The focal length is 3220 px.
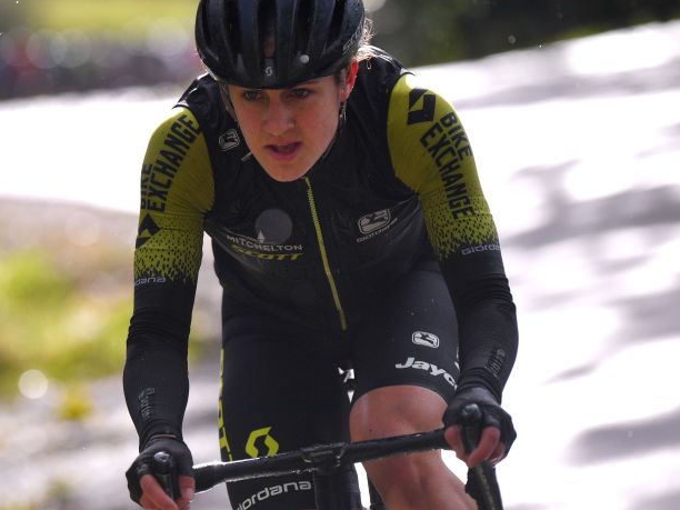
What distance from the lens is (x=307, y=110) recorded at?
275 inches

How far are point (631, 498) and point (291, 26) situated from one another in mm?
7517

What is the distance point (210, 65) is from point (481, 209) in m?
0.81

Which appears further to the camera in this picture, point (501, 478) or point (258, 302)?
point (501, 478)

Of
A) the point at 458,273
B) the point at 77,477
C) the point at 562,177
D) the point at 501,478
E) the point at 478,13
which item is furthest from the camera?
the point at 478,13

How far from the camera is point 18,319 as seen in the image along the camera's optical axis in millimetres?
28662

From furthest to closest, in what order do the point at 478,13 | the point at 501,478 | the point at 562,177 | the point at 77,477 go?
the point at 478,13 → the point at 562,177 → the point at 77,477 → the point at 501,478

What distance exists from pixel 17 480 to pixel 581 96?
16.8 metres

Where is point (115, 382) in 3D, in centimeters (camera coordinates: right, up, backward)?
(-170, -96, -2428)

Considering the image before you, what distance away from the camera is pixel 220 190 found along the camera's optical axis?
25.2 ft

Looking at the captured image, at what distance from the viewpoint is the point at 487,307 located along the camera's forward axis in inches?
286

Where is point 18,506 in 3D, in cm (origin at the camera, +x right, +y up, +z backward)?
(-184, -144, -1843)

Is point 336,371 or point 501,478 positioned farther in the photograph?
point 501,478

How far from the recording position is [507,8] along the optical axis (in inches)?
2151

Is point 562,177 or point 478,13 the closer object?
point 562,177

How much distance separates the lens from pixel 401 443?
257 inches

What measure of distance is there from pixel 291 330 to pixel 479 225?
2.70ft

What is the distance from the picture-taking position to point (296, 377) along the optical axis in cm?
785

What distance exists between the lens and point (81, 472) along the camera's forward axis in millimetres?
19622

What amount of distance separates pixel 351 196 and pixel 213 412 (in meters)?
12.7

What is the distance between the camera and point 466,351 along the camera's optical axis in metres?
7.13

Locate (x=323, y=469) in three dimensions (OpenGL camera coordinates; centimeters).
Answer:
(-3, -46, -686)

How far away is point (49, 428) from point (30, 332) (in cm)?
561
